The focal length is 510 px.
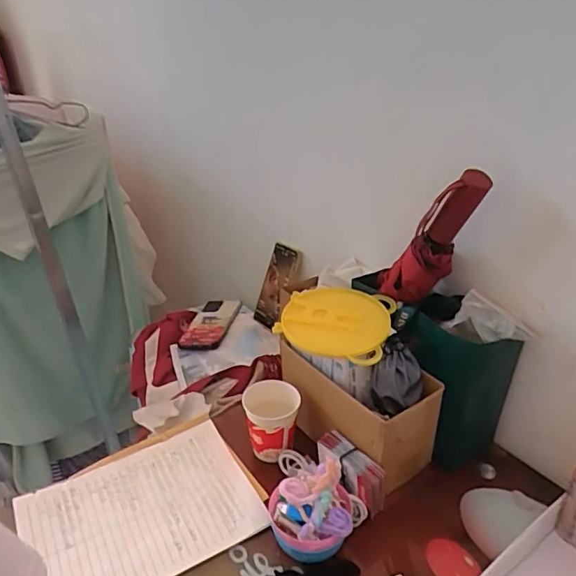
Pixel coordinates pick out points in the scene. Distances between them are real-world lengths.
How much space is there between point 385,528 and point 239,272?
1059 mm

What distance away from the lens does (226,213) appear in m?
1.31

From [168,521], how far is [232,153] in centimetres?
69.7

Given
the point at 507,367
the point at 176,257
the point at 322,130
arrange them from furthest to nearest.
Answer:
the point at 176,257, the point at 322,130, the point at 507,367

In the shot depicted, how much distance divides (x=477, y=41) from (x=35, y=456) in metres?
1.11

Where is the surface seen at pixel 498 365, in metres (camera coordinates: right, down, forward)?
(0.242, 0.089, 0.594)

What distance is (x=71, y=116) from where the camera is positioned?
108.7 centimetres

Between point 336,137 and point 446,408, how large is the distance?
2.045 feet

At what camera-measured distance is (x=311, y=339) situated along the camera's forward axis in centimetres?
61.5

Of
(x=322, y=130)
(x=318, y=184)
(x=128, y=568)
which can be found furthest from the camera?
(x=318, y=184)

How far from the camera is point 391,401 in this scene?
0.58 meters

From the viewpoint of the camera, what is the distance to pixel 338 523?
510 mm

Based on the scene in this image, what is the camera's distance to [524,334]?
58.9 cm

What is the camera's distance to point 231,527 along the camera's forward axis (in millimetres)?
584

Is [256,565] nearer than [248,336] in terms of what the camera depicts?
Yes

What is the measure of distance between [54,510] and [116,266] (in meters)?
0.52

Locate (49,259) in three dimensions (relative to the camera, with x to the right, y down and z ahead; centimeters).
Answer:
(-42.0, -5.0, 89.9)

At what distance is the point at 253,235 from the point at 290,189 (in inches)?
9.37

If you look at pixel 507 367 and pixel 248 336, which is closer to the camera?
pixel 507 367

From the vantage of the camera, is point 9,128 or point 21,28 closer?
point 9,128

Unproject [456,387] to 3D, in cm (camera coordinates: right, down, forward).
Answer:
(20.0, 11.8, 60.9)

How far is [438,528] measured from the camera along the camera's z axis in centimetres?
57.9

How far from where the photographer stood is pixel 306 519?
0.52 metres
